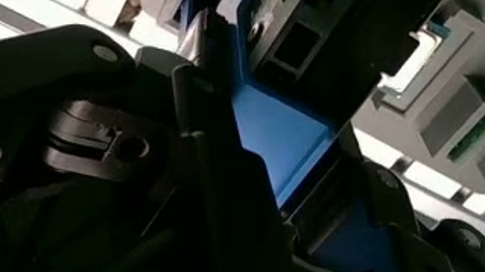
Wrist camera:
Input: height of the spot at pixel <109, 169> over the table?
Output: 175 mm.
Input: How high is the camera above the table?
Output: 263 mm.
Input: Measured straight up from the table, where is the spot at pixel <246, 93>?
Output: 157 mm.
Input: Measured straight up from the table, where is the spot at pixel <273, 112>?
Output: 158 mm.
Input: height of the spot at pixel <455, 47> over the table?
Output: 17 mm.
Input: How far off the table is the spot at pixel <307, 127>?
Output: 159 mm.
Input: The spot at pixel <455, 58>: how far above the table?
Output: 17 mm.
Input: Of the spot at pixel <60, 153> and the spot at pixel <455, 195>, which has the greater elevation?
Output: The spot at pixel <60, 153>.
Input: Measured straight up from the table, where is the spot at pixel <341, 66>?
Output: 154 mm.
